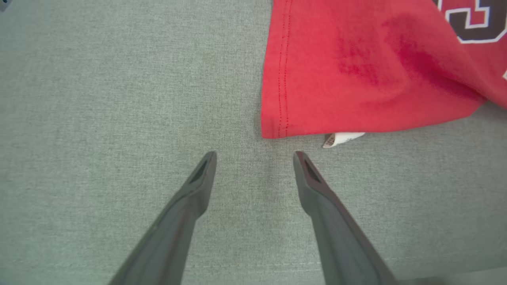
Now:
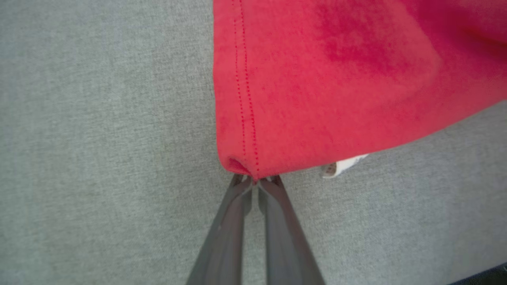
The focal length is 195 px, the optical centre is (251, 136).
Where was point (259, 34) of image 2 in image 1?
[296, 48]
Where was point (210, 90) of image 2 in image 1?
[258, 76]
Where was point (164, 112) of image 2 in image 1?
[225, 83]
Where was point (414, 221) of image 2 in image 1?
[383, 194]
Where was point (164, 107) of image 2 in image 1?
[225, 79]
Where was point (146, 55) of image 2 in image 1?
[219, 46]
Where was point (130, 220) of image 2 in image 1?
[185, 147]
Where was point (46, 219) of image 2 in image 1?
[123, 135]
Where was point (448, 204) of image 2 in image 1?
[410, 189]
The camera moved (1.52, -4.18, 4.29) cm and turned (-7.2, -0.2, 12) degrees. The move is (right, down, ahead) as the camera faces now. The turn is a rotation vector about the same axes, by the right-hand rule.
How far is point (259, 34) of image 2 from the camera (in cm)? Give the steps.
Match in image 1: (296, 48)
Lens distortion: small
Corrected for the turn = (296, 48) rotated by (7.2, 0.2, -12) degrees = (277, 8)
Disparity in y = 8 − 34 = -26 px
Pixels from centre = 8 − 136 = -128 px
Depth = (focal length × move down − pixels from centre × move ahead) ÷ disparity = (195 × (-4.18) − (-128) × 4.29) ÷ (-26) = (-815.1 − (-549.12)) ÷ (-26) = -265.98 ÷ (-26) = 10.2 cm
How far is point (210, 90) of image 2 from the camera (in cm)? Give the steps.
Match in image 1: (258, 76)
Lens distortion: small
Corrected for the turn = (258, 76) rotated by (7.2, 0.2, -12) degrees = (243, 48)
Disparity in y = 48 − 90 = -42 px
Pixels from centre = 48 − 136 = -88 px
Depth = (focal length × move down − pixels from centre × move ahead) ÷ disparity = (195 × (-4.18) − (-88) × 4.29) ÷ (-42) = (-815.1 − (-377.52)) ÷ (-42) = -437.58 ÷ (-42) = 10.4 cm
